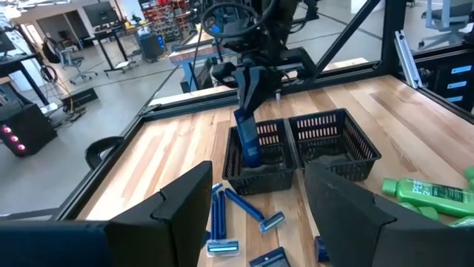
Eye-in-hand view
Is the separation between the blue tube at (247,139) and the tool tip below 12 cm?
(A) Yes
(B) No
(B) No
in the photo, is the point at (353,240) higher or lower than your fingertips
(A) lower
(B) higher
(A) lower
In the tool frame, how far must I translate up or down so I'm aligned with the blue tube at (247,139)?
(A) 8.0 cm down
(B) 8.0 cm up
(A) 8.0 cm down
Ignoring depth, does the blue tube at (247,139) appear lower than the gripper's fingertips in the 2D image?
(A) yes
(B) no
(B) no
